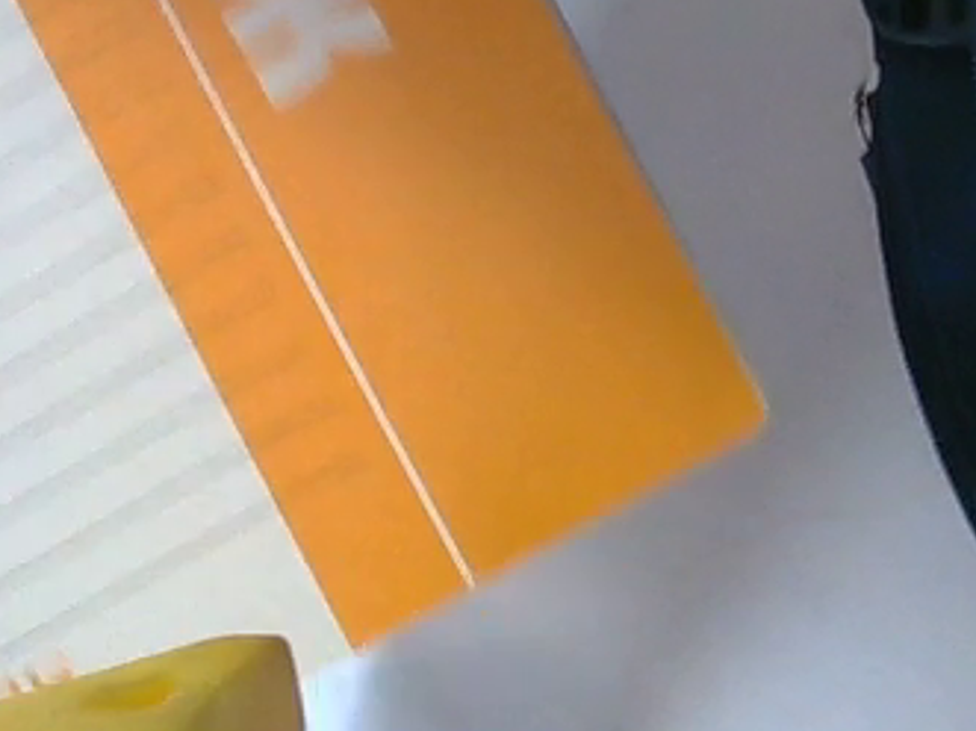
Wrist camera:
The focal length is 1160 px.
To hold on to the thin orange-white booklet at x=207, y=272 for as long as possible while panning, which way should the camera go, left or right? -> Left
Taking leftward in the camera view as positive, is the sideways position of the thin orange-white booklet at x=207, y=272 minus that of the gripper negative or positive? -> Positive
